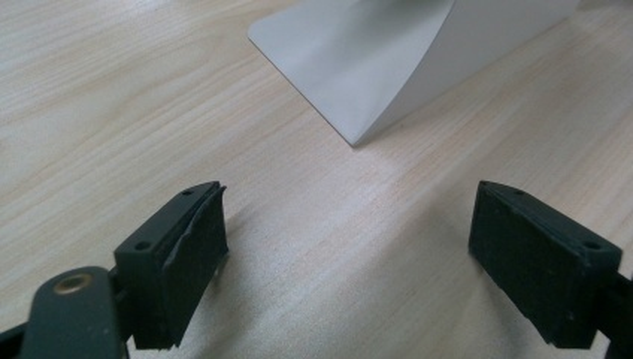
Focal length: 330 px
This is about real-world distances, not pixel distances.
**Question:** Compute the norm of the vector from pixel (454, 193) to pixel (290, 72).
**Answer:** 8.5 centimeters

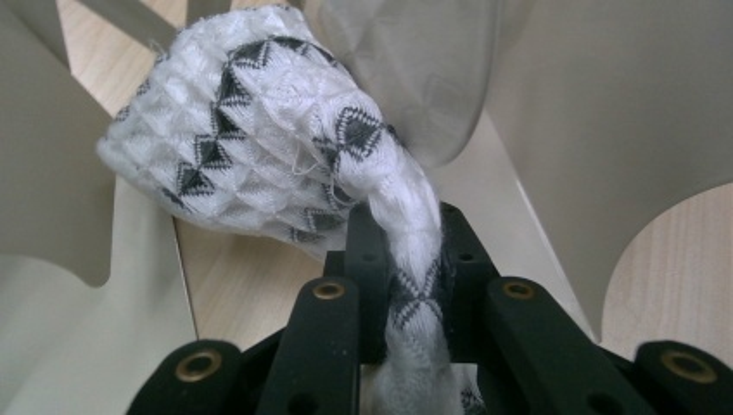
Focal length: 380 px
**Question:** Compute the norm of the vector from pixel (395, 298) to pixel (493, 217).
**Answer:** 10.1 centimeters

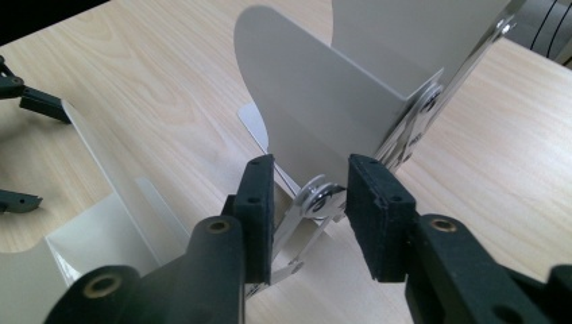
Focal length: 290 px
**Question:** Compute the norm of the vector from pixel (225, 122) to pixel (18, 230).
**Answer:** 18.5 centimeters

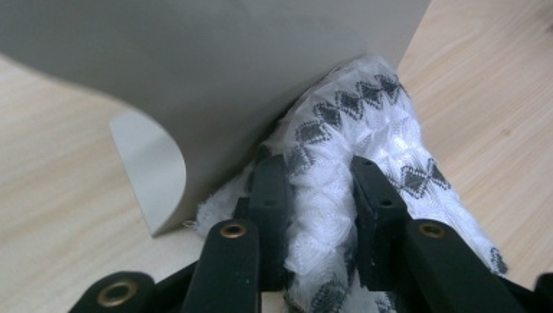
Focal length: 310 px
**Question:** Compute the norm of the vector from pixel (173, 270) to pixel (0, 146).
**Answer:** 12.8 centimeters

